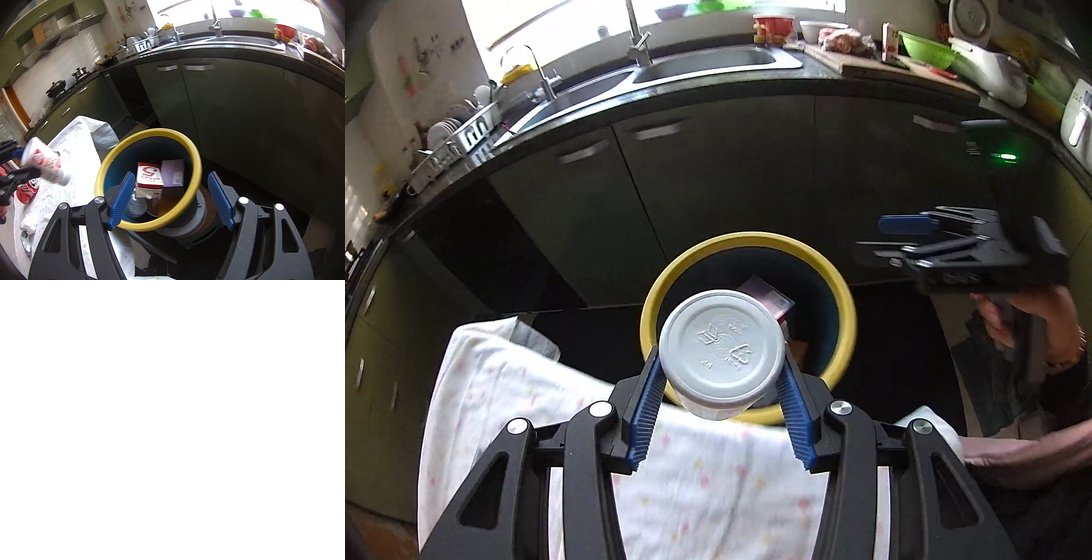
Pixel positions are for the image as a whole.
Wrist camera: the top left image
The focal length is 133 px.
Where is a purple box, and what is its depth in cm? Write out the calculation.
Position in the image: (172, 172)
Opposite edges: (160, 173), (184, 172)
Size in pixels = √((184 - 160)² + (173 - 172)²) = 24 px
Actual size ≈ 5.4 cm
Depth = focal length · actual size / size in pixels = 133 · 5.4 / 24 = 29.9 cm
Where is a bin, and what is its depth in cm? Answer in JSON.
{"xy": [148, 225], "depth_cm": 16.5}
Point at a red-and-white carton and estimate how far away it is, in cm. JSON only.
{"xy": [149, 175], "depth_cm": 27.5}
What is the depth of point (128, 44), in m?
1.122
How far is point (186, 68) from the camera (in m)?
0.458
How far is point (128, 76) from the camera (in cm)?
86.7
